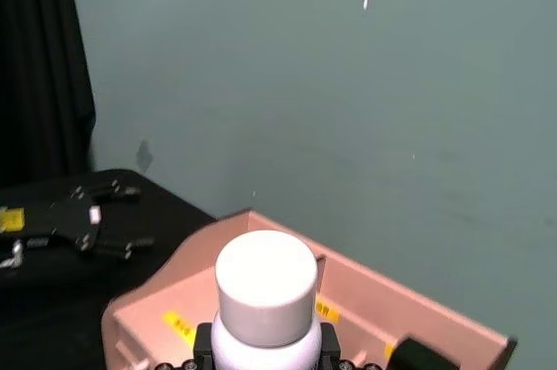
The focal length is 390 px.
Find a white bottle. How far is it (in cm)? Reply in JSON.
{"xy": [266, 327], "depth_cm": 12.1}
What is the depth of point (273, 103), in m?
0.56
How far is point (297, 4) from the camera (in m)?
0.49
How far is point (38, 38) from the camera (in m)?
0.86
